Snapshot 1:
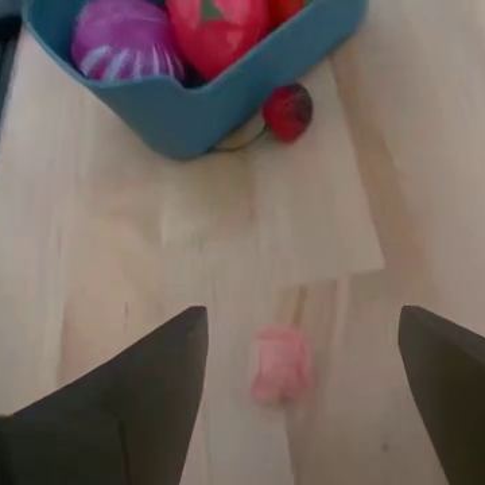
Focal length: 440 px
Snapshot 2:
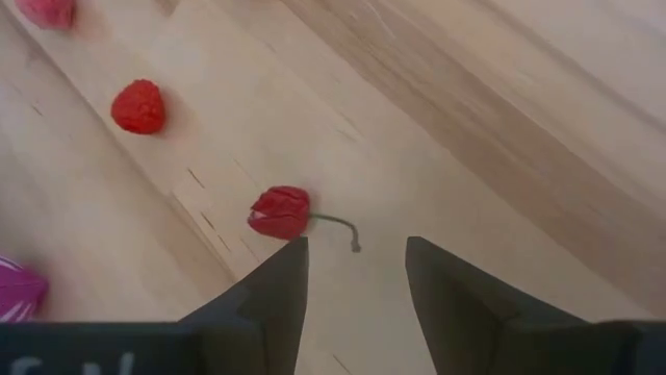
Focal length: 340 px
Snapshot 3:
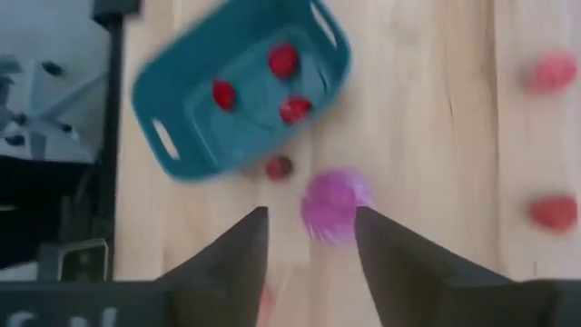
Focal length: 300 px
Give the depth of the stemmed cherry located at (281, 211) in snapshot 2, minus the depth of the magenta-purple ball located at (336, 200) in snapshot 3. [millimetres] -58 millimetres.
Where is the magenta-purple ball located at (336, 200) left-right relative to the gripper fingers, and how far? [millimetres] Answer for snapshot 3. Right 22 millimetres.
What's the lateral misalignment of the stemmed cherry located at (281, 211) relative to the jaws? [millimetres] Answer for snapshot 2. Left 31 millimetres.
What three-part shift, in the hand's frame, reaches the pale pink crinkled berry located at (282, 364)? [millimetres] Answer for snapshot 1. Left 6 millimetres, down 32 millimetres, forward 26 millimetres.
